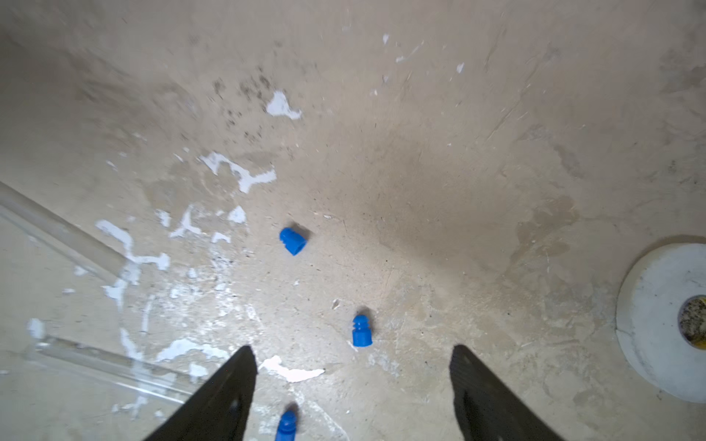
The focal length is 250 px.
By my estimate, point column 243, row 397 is 3.4 inches from the camera.
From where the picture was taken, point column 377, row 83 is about 8.7 inches away.
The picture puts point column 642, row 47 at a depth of 8.9 inches.
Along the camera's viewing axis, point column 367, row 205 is 8.5 inches out.
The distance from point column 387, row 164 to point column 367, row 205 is 1.5 inches.
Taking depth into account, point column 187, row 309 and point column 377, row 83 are 9.7 inches apart.
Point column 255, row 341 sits 8.3 inches from the camera.
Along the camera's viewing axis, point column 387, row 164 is 8.6 inches out.
